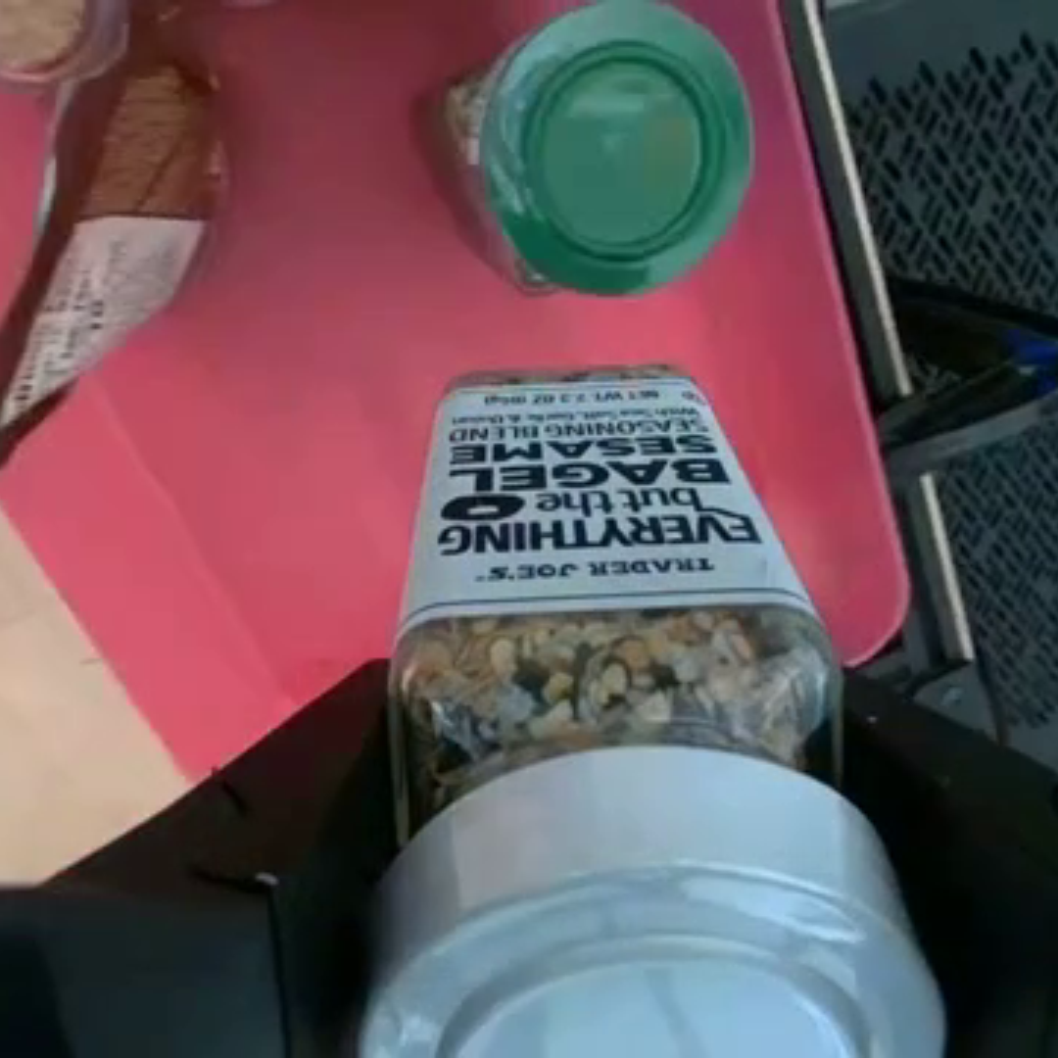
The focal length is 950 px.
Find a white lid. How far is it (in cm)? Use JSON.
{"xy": [642, 900], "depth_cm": 6.4}
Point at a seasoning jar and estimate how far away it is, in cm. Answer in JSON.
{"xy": [54, 57], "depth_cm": 17.9}
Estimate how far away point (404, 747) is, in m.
0.085
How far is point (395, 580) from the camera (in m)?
0.290
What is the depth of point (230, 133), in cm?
23.5
